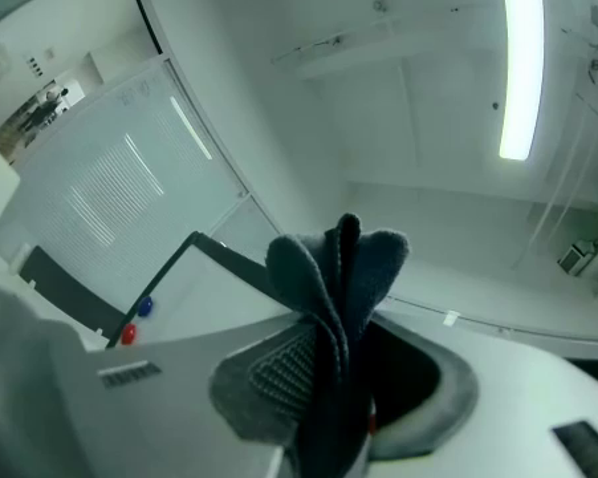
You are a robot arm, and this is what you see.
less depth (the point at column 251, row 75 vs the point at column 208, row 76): point at column 208, row 76
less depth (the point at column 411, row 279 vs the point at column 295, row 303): point at column 295, row 303
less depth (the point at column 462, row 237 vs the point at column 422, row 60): point at column 422, row 60
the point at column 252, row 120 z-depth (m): 1.62
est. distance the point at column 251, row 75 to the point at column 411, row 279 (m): 2.50
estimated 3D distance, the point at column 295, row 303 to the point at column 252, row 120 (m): 1.91
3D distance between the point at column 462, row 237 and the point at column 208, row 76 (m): 2.84
